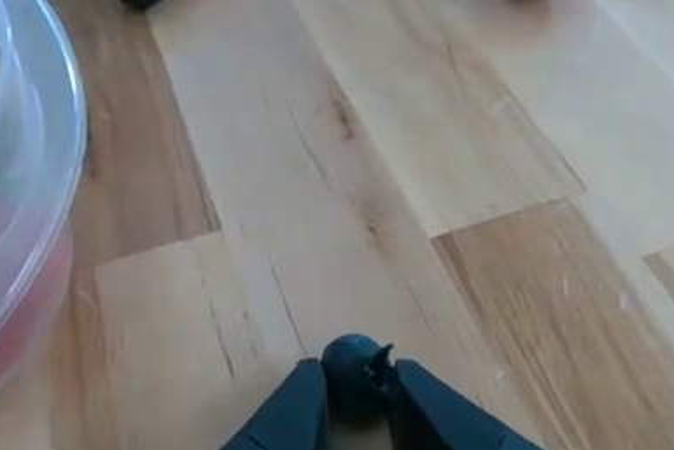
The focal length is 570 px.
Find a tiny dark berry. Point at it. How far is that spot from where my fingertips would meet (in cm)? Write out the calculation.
Where the fingertips would meet: at (366, 387), depth ≈ 10.9 cm
Tiny dark berry: at (351, 358), depth ≈ 10.7 cm
Forward = object depth - fingertip depth = 10.7 - 10.9 = -0.2 cm
Right of the fingertips ≈ -0.3 cm
Down from the fingertips ≈ -0.6 cm
Distance = √(forward² + right² + down²) = √((-0.2)² + (-0.3)² + (-0.6)²) = 0.7 cm
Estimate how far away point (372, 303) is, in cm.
11.9
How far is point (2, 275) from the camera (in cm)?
7.8
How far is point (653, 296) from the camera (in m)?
0.121
